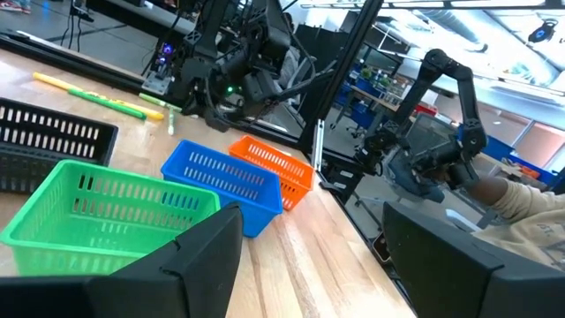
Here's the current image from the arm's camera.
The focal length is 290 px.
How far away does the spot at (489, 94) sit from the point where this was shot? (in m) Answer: 3.872 meters
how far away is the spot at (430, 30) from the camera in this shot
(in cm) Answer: 377.1 centimeters
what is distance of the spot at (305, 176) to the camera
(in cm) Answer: 56.6 centimeters
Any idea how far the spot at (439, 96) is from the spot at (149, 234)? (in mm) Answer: 3800 millimeters
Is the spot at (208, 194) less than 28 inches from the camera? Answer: Yes
